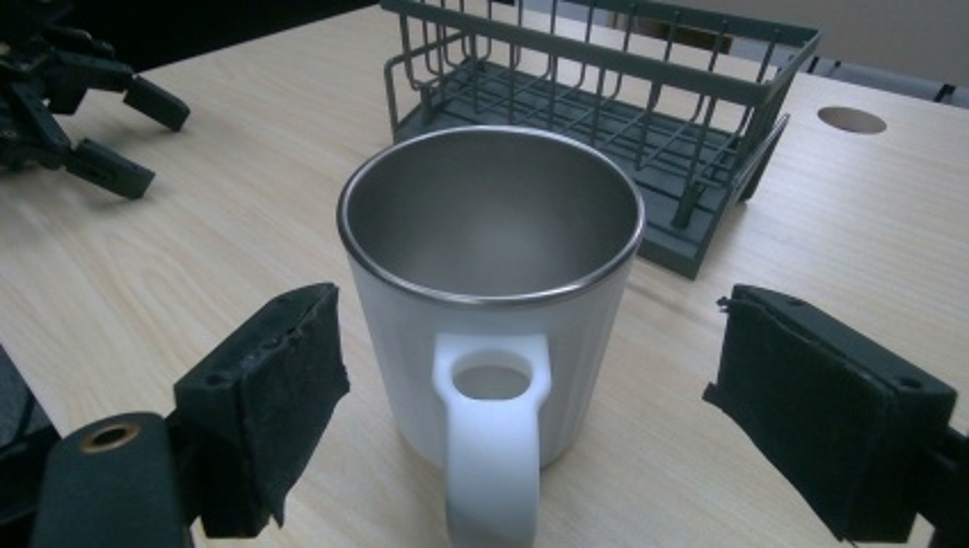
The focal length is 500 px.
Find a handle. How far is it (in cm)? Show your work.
Position in the image: (478, 466)
Edges: (446, 440), (538, 440)
Apparent size = 538 - 446 = 92 px
Real size ≈ 1.9 cm
Depth = focal length · real size / apparent size = 500 · 1.9 / 92 = 10.3 cm
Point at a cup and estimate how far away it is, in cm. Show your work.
Position in the image: (492, 220)
Edges: (416, 451), (519, 129)
Apparent size = √((519 - 416)² + (451 - 129)²) = 338 px
Real size ≈ 12.3 cm
Depth = focal length · real size / apparent size = 500 · 12.3 / 338 = 18.2 cm
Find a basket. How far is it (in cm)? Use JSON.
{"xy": [682, 124], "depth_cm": 30.1}
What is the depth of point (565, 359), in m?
0.136
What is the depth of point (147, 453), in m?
0.055
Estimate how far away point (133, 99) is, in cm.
36.4
